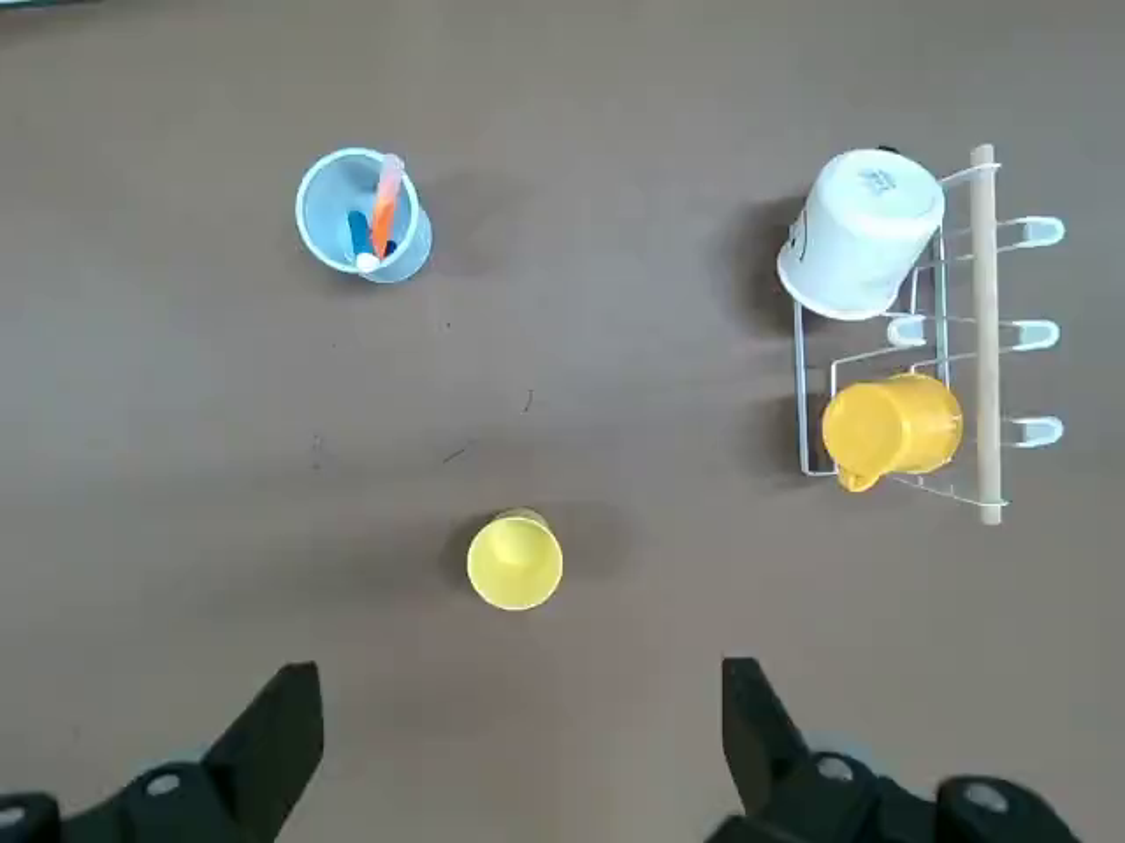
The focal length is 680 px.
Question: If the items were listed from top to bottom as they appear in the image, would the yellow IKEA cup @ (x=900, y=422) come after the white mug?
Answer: yes

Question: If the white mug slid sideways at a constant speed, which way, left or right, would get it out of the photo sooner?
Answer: right

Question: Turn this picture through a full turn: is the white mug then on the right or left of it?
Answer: right

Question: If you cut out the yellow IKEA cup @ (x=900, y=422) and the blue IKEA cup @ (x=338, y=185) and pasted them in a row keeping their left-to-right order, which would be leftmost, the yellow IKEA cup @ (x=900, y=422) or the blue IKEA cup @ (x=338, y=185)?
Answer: the blue IKEA cup

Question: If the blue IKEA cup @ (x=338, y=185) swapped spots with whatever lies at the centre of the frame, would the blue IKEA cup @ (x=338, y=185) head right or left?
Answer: right

